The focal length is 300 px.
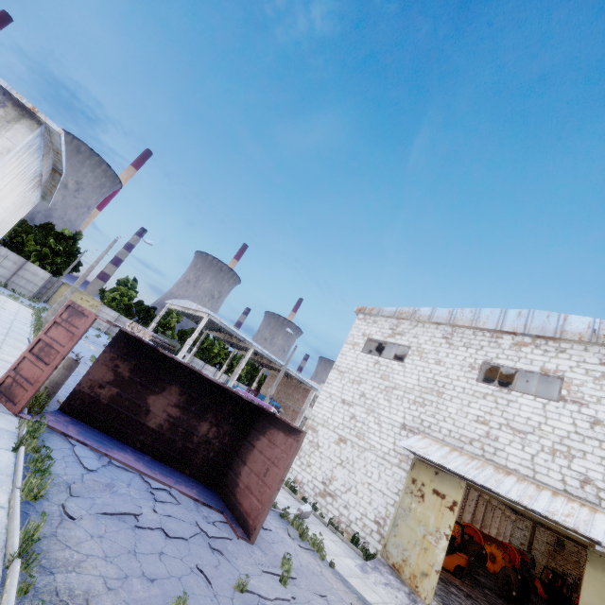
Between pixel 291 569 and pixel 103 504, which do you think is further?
pixel 291 569

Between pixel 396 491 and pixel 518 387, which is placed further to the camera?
pixel 518 387

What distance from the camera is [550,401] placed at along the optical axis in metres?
11.5

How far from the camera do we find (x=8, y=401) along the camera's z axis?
7.80m

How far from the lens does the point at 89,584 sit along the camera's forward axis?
434cm

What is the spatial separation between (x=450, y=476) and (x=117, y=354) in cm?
1259

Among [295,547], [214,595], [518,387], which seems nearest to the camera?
[214,595]

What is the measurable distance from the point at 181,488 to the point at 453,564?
1528cm

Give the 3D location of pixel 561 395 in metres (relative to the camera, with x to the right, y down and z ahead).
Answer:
(9.80, 3.52, 11.43)

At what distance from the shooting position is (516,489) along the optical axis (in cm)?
995

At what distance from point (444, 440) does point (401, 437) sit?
1.91 m

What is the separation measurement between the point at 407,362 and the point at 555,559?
5460cm

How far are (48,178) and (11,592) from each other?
23.5 m

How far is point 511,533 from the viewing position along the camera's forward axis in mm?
48500

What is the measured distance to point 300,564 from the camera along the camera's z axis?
27.9 feet

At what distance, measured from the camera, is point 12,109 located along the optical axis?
1070 cm

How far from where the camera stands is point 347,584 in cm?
892

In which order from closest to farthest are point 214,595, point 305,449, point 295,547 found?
1. point 214,595
2. point 295,547
3. point 305,449

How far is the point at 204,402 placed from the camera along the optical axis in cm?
1044

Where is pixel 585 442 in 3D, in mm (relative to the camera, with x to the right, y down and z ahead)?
(9666, 4793, 10328)

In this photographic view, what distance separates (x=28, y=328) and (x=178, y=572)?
21113 mm

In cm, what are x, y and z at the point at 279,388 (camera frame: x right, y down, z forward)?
(-378, 1395, 4931)
